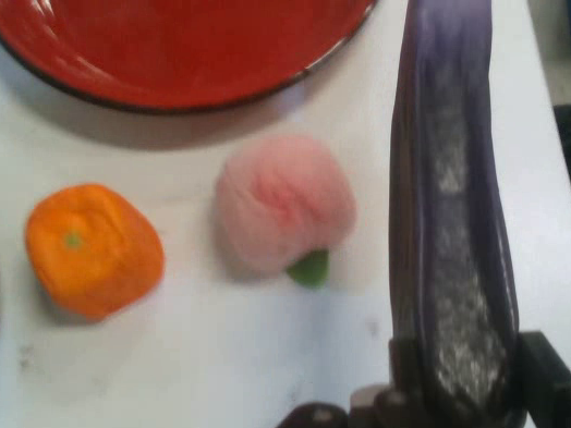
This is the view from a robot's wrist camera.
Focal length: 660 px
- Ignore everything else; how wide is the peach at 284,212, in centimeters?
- 6.7 cm.
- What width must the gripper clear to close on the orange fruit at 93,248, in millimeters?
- 63 mm.
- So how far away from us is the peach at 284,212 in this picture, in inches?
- 12.0 in.
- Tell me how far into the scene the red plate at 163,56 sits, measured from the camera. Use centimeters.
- 38.4 cm.
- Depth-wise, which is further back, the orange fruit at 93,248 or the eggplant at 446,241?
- The orange fruit.
